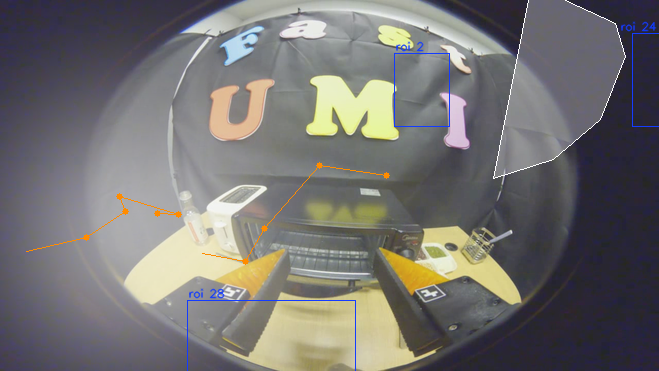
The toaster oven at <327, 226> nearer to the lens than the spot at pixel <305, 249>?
Yes.
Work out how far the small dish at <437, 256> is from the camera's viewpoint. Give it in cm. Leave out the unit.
39.0
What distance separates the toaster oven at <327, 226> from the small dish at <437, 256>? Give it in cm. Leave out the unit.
39.5
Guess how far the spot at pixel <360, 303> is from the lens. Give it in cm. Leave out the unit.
26.6
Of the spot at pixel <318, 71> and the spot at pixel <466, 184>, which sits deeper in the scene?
spot at pixel <466, 184>
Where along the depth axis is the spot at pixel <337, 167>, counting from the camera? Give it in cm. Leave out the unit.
60.7
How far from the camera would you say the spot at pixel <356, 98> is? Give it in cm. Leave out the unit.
55.1
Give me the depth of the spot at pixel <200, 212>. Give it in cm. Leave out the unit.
58.2
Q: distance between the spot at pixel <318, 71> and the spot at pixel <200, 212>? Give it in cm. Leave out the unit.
88.7
